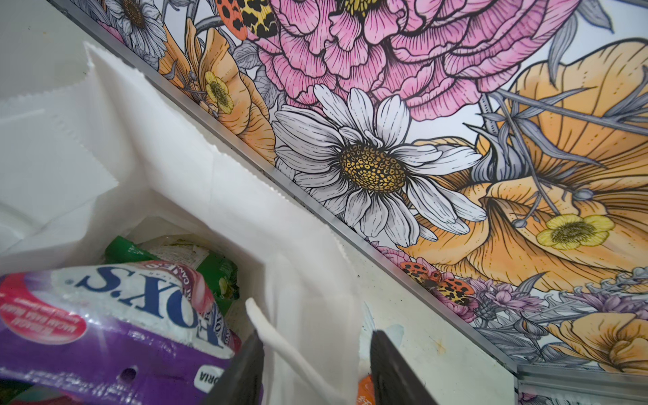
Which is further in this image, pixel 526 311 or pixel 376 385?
pixel 526 311

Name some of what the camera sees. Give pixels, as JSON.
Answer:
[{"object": "white string handle", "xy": [280, 341]}, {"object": "green foil packet", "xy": [213, 270]}]

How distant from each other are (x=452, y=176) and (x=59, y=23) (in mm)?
641

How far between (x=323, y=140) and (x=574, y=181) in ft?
0.98

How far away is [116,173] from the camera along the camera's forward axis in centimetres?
11.9

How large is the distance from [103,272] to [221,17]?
1.087 ft

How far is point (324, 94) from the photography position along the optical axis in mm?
304

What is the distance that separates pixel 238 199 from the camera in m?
0.12

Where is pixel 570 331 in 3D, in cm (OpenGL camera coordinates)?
(42.5, -18.1, -38.0)

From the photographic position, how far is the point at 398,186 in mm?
346

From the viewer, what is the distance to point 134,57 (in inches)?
16.23

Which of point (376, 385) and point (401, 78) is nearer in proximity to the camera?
point (376, 385)

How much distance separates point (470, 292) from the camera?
43.5cm

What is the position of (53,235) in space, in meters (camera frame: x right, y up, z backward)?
(-0.128, -0.009, -0.110)

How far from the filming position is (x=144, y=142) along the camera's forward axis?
0.11 meters

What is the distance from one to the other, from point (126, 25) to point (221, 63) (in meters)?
0.20

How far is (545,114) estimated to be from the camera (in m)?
0.22
